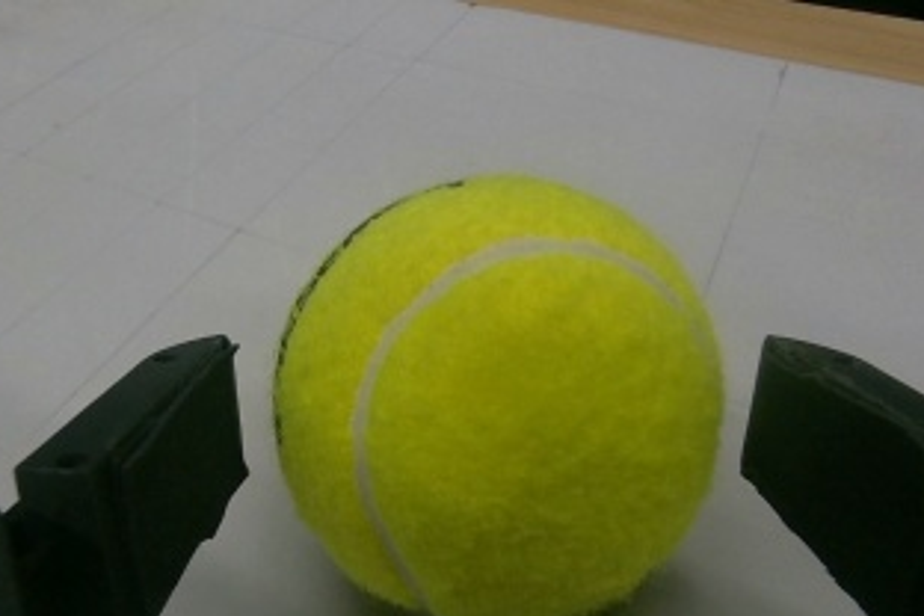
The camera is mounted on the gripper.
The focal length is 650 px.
Q: Could a parallel gripper set to 10 cm close around the tennis ball at (x=501, y=401)? True or false?
A: True.
Q: What's the camera's distance to the tennis ball at (x=501, y=401), in cm?
A: 7 cm.
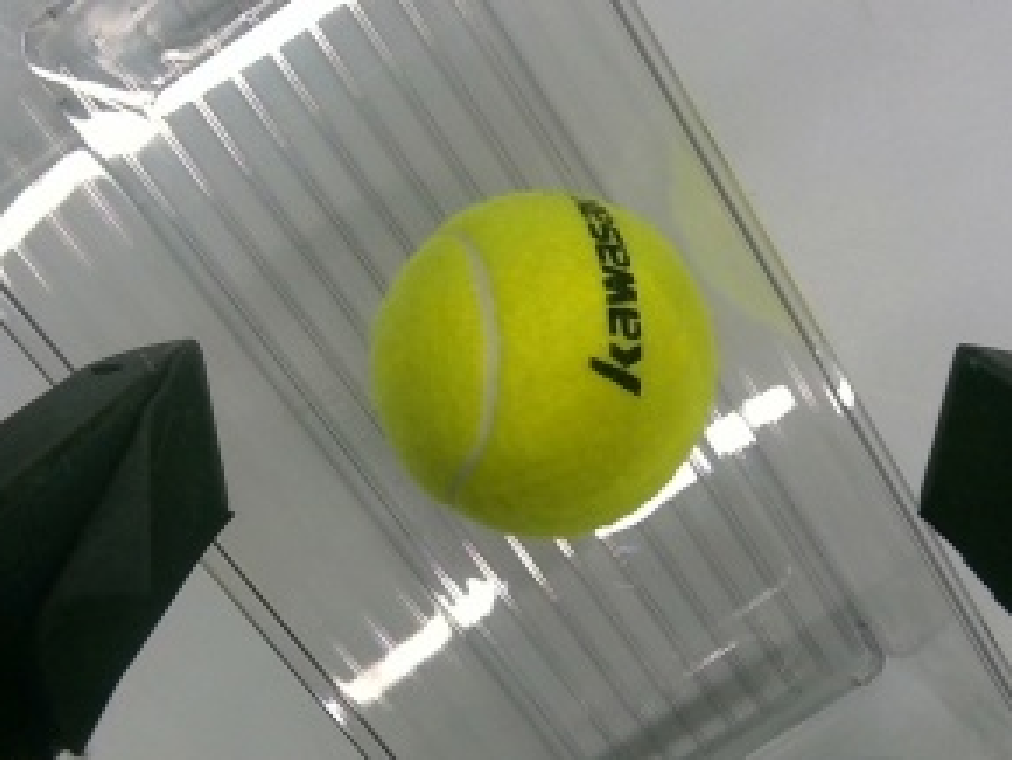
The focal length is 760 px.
Q: Could a parallel gripper set to 15 cm close around the ball at (x=544, y=362)? True or false?
A: True.
Q: What's the camera's distance to the ball at (x=544, y=362), in cm?
A: 12 cm.
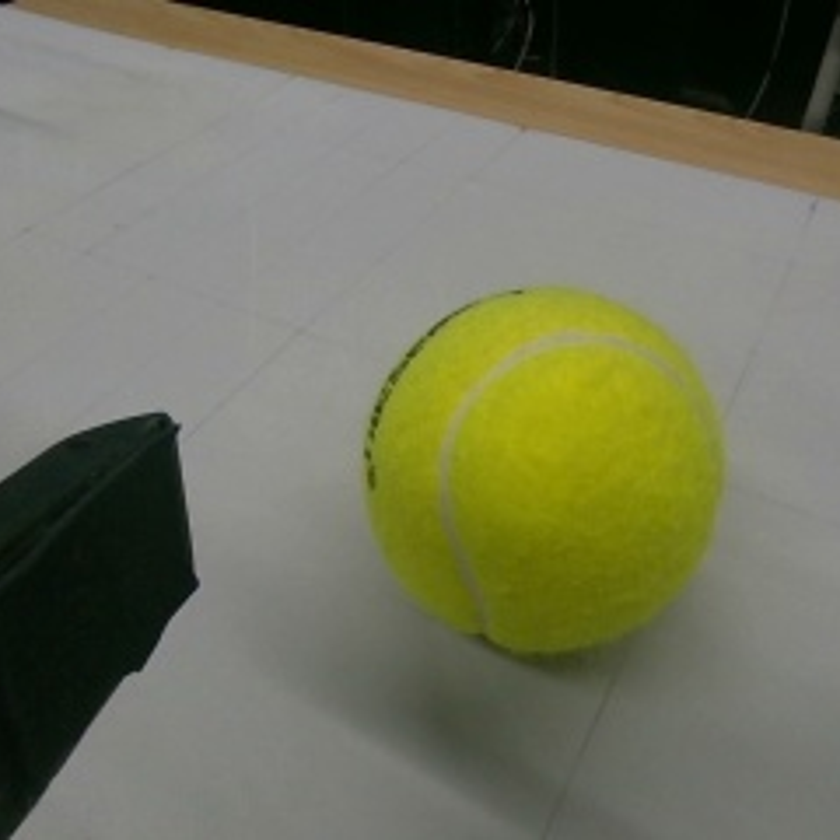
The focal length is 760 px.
Q: What's the camera's distance to the ball at (x=544, y=470), in cm?
A: 11 cm.
